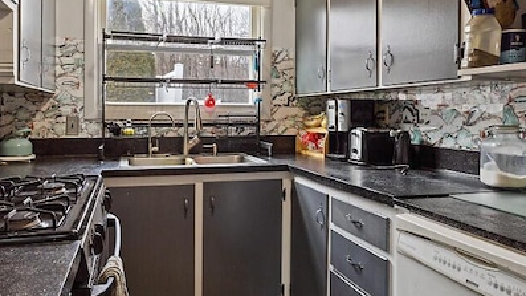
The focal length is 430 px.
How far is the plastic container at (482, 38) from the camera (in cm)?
147.4
